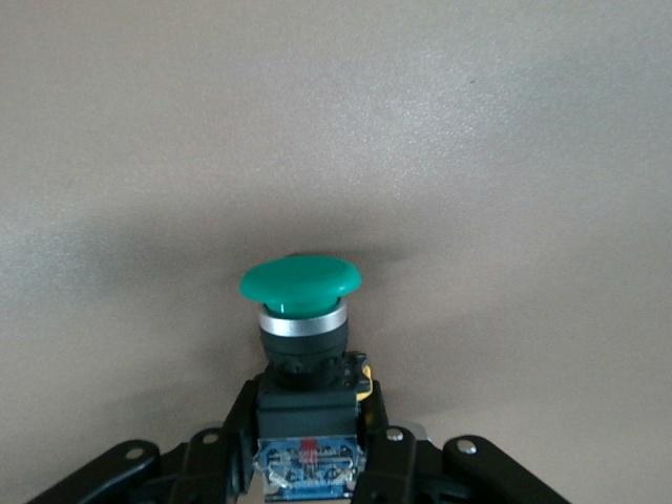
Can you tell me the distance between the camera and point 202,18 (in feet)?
0.44

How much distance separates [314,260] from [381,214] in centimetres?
2.9

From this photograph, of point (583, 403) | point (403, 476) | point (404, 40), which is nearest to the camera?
point (403, 476)

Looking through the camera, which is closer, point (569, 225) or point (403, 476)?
point (403, 476)

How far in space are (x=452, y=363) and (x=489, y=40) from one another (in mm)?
116

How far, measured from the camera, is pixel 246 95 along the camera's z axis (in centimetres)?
13.7

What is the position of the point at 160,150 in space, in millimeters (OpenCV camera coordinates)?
(-62, -36, 140)

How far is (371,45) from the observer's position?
0.14 meters

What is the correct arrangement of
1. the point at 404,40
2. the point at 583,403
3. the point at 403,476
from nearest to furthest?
1. the point at 403,476
2. the point at 404,40
3. the point at 583,403

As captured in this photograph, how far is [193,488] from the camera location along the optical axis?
0.09 metres

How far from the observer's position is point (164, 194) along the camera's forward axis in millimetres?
143

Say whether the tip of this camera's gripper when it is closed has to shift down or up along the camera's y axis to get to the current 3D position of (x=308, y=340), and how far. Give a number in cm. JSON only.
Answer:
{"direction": "up", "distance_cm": 3.2}

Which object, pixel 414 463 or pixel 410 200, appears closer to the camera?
pixel 414 463

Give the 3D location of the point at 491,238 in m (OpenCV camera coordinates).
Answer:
(0.056, -0.005, 0.147)

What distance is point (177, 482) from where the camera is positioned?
90 mm

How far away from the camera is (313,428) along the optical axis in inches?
5.18

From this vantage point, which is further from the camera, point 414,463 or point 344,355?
point 344,355

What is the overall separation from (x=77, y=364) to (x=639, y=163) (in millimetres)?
220

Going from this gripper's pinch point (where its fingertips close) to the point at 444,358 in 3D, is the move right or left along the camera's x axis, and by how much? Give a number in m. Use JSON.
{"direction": "right", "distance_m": 0.051}

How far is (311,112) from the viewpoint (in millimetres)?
139

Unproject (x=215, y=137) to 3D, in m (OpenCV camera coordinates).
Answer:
(-0.042, -0.040, 0.140)

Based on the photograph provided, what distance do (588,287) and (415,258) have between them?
6.6 centimetres

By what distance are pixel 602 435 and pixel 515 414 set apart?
0.122ft

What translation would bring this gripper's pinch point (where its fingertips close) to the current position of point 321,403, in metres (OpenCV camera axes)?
(0.005, -0.011, -0.032)

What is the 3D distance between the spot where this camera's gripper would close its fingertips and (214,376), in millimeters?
40

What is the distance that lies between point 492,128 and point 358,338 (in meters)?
0.09

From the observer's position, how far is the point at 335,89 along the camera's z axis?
0.451 ft
